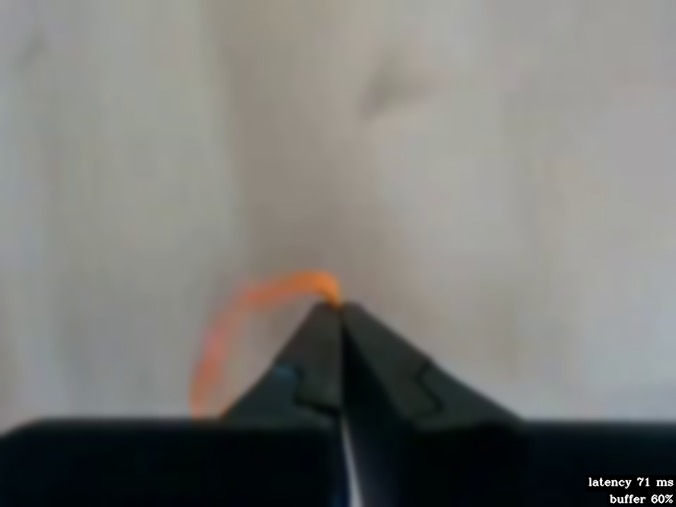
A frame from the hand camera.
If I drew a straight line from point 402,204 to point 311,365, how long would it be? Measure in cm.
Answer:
About 8.9 centimetres.
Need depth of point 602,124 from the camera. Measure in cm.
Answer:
About 15.1 centimetres.
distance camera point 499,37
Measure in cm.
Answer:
About 15.2 centimetres.
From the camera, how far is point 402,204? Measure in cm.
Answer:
About 15.2 centimetres.
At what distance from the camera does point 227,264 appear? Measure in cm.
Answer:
About 15.4 centimetres.
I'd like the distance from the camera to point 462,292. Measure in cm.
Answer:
About 15.1 centimetres.
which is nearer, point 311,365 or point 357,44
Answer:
Point 311,365.
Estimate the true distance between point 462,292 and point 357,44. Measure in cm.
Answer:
About 8.8 centimetres.
